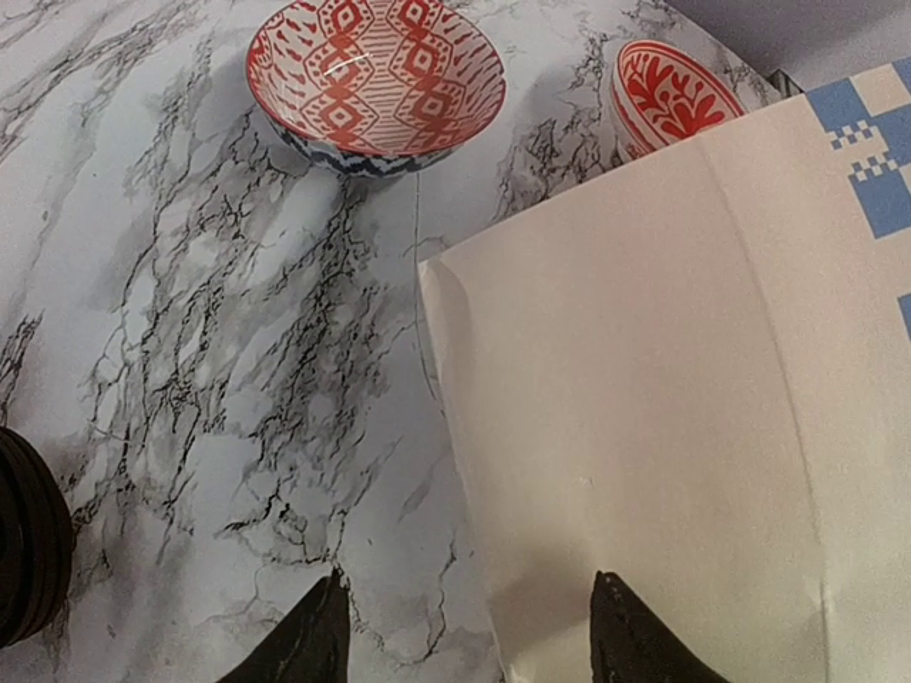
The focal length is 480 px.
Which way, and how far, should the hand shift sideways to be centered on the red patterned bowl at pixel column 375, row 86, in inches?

2.0 in left

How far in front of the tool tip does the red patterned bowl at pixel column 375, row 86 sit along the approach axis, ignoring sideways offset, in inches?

Roughly 8.2 in

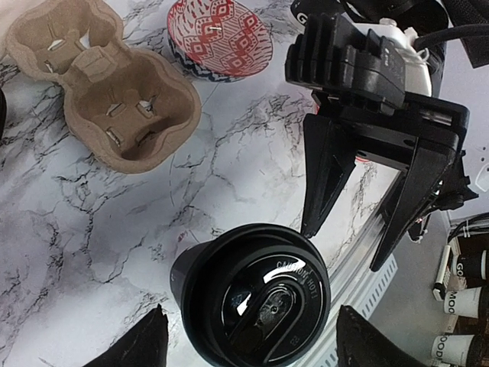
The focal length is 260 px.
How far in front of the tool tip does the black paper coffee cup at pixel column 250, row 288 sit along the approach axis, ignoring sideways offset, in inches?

Roughly 0.9 in

